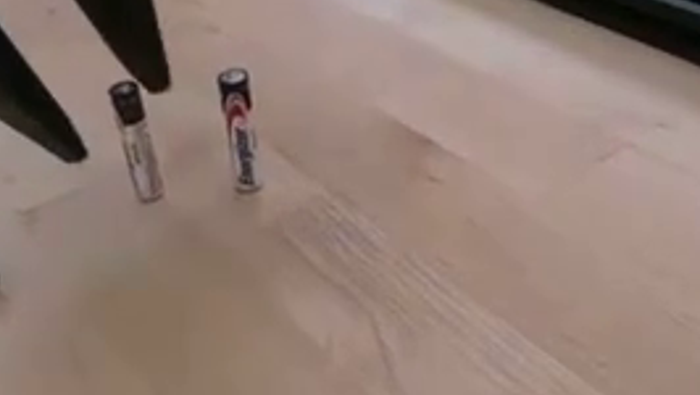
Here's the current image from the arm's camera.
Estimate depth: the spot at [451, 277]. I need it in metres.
0.26 metres
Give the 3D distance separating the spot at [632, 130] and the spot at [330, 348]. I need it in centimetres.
15 centimetres
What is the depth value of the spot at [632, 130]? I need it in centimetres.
32 centimetres
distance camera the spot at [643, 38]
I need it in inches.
15 inches
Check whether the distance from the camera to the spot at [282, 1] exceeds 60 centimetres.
No
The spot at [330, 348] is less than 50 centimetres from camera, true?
Yes
